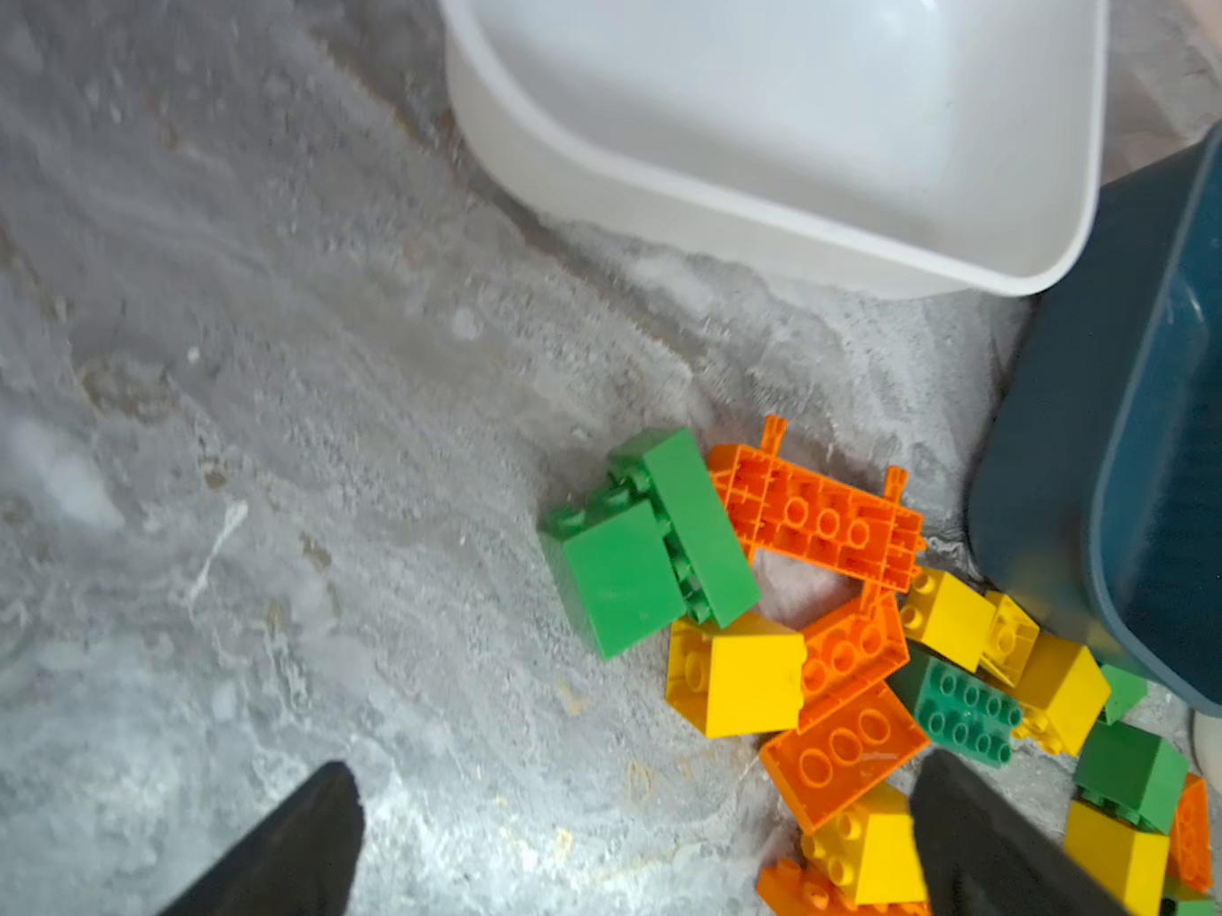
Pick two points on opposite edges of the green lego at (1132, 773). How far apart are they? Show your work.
Physical size: about 4.5 cm
Endpoints: (1114, 816), (1151, 733)
Size in the image = sqrt((1151 - 1114)^2 + (816 - 733)^2) = 91 px
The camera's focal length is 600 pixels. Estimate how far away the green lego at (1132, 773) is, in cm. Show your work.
Distance = focal length * physical size / size in the image = 600 * 4.5 / 91 = 29.7 cm
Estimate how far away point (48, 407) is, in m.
0.157
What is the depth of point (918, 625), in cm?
26.8
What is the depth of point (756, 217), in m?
0.167
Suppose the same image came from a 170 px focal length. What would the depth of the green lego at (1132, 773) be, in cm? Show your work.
Distance = focal length * physical size / size in the image = 170 * 4.5 / 91 = 8.4 cm
